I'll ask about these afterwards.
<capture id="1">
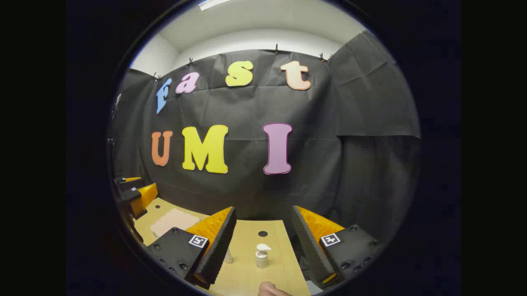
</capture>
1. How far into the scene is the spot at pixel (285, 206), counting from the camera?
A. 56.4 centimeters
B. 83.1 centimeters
B
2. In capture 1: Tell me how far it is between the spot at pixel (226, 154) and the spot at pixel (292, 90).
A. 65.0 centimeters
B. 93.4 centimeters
A
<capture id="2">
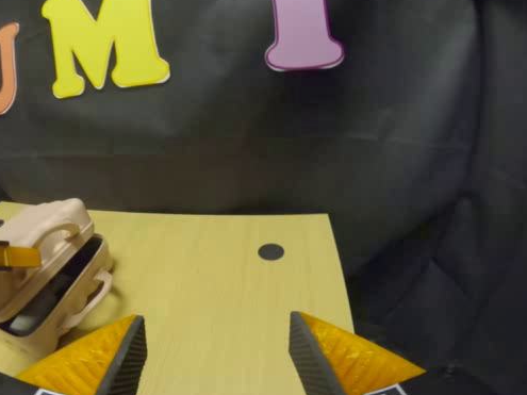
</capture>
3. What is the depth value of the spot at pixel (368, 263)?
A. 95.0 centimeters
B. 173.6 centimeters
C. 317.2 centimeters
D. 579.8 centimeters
A
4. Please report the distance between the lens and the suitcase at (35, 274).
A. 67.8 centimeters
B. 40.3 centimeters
B
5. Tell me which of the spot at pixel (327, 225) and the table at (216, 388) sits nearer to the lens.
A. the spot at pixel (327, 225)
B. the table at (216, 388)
B
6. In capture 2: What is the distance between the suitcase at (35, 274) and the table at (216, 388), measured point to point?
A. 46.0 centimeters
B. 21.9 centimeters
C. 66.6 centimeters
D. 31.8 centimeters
D
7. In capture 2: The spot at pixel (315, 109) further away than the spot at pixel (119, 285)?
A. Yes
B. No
A
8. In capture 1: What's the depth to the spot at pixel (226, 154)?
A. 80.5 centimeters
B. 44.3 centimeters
A
